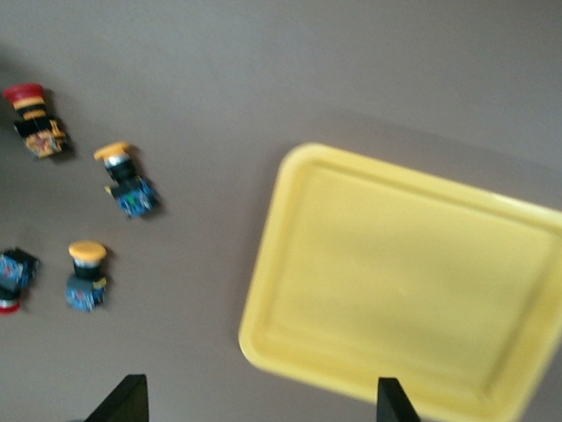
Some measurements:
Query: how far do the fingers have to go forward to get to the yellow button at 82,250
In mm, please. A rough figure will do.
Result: Close to 296 mm.
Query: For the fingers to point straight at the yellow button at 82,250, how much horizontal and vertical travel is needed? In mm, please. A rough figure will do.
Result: The move is 231 mm left and 19 mm up.
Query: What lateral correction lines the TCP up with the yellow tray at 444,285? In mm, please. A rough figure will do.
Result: Maybe 185 mm right.
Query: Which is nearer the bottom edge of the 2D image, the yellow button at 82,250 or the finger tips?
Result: The finger tips are nearer the bottom of the 2D image than the yellow button at 82,250.
